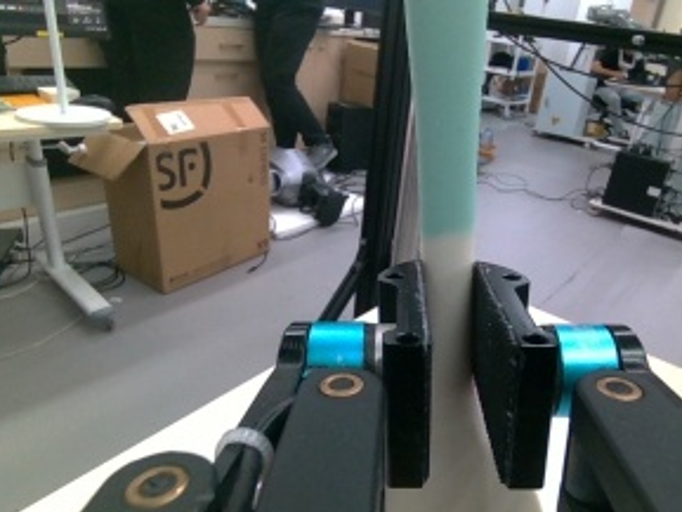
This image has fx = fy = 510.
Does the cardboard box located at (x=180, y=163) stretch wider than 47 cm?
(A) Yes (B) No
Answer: A
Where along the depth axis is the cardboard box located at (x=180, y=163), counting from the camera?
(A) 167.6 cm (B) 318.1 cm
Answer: A
